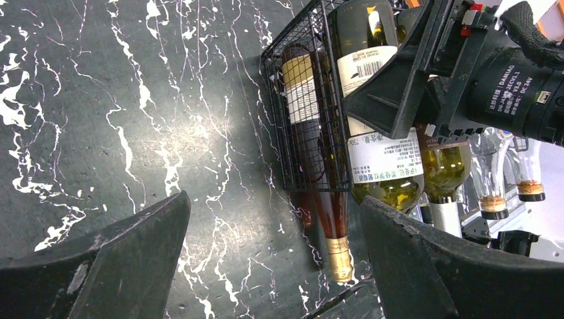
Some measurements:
Input: Identify the one closer to the camera: the spot at pixel (348, 33) or the spot at pixel (561, 132). Reply in plain English.
Output: The spot at pixel (561, 132) is the nearer one.
Input: how much further back is the spot at pixel (70, 36) compared to the spot at pixel (420, 72)
Round it. Reply in plain English.
Output: 4 in.
Input: How far does the spot at pixel (396, 177) lie from the point of view of this shot? Round it. Reply in plain English.
Output: Looks like 10 in.
Input: What's the camera depth reading for the spot at pixel (466, 254)? Round it. Reply in plain English.
Output: Maybe 3 in.
Input: How far is it from the spot at pixel (561, 132) over to the spot at pixel (420, 72)? Round it. Reply in plain English.
Output: roughly 4 in
Input: What's the depth to the spot at pixel (316, 42)? Round it. Reply in plain English.
Output: 13 in.
